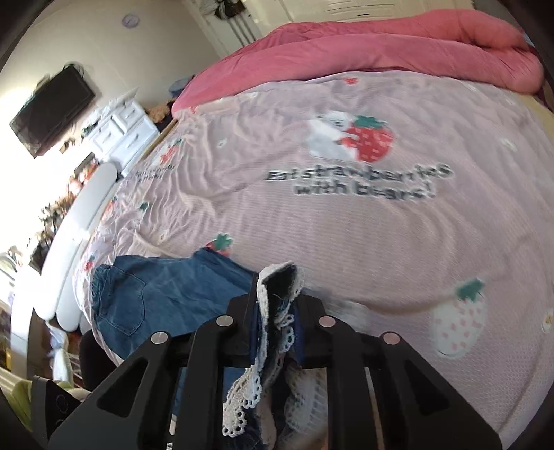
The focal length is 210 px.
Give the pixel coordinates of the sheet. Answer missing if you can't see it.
[346, 225]
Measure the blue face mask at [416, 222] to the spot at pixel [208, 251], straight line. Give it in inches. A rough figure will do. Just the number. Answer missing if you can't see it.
missing
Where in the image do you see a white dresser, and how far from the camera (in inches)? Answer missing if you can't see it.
[125, 132], 48in
